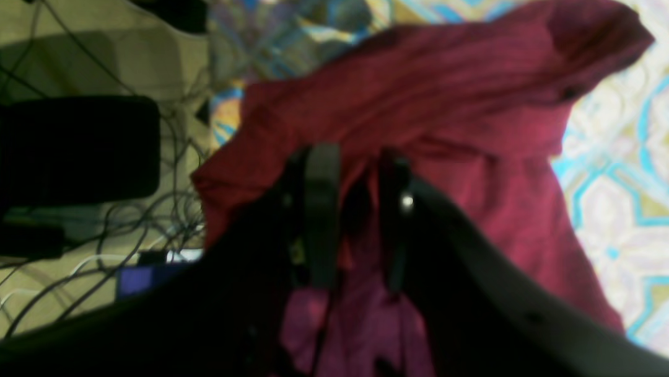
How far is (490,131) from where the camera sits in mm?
166

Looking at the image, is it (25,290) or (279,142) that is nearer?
(279,142)

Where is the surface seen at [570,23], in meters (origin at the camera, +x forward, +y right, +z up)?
(0.185, 0.135, 0.094)

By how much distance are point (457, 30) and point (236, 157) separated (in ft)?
0.450

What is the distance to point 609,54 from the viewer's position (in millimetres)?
178

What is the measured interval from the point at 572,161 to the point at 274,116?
166mm

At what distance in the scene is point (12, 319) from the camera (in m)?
0.998

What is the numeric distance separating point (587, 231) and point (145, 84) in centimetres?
114.5

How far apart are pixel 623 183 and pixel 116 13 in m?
1.303

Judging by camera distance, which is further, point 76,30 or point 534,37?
point 76,30

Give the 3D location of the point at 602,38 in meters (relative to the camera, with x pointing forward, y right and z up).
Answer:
(0.181, 0.150, 0.084)

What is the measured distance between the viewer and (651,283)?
177 mm

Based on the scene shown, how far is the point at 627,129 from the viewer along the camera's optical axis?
0.604 feet

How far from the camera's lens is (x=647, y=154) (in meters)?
0.182

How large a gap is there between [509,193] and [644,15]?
5.81 inches

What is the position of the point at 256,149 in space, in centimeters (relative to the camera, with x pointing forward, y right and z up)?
(16.4, -3.7, 1.8)

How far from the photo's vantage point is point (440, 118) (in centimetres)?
16.5

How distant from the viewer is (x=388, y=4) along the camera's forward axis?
20.0 cm

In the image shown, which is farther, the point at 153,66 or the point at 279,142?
the point at 153,66

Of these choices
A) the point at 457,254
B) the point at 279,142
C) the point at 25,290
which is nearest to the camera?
the point at 457,254

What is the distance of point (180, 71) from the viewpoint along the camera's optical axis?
102.6 centimetres

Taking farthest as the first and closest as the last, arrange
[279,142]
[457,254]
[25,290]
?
1. [25,290]
2. [279,142]
3. [457,254]

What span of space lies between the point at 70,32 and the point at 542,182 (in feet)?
4.427
